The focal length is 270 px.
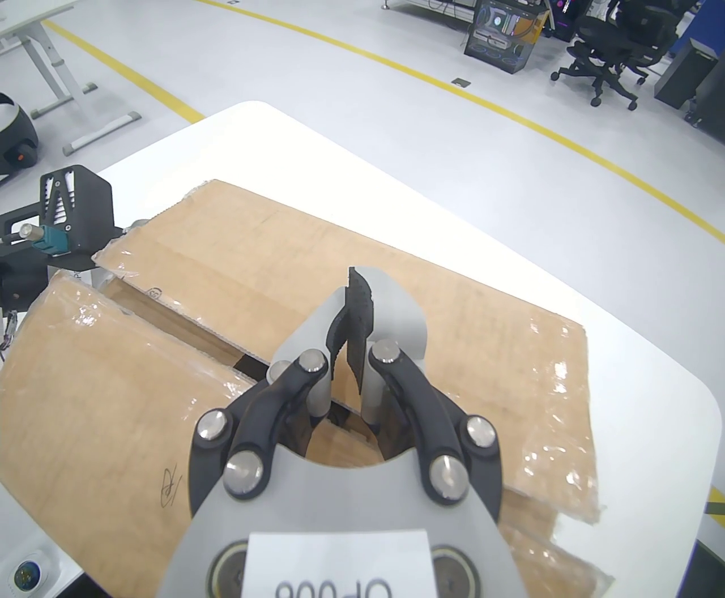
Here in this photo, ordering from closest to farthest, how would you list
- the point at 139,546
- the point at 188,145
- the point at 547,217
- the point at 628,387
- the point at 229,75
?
the point at 139,546
the point at 628,387
the point at 188,145
the point at 547,217
the point at 229,75

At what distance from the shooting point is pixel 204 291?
17.6 centimetres

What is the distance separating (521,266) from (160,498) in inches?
17.95

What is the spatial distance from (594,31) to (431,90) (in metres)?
1.360

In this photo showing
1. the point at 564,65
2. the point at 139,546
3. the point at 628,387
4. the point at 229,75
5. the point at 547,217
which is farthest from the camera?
the point at 564,65

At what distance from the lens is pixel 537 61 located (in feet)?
6.870

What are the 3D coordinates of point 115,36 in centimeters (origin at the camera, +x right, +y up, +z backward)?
(-212.8, 233.8, -220.2)

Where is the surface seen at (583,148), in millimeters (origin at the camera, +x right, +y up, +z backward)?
(1435, 877, -1532)

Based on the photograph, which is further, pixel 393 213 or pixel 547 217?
pixel 547 217

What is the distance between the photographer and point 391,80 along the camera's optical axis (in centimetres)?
181.7

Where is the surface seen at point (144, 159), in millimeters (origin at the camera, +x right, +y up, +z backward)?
(-388, 250, -496)

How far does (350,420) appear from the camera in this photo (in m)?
0.139

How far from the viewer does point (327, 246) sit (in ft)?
0.663

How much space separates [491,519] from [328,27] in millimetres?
3261

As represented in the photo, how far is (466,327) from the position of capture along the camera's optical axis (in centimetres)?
17.2

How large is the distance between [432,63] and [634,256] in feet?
6.293

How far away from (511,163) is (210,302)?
1.750 meters

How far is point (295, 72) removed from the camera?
6.008ft

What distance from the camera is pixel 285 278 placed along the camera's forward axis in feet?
0.609

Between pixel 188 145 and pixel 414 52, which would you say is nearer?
pixel 188 145

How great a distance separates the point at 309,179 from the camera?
0.473 metres

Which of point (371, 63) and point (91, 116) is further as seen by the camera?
point (371, 63)
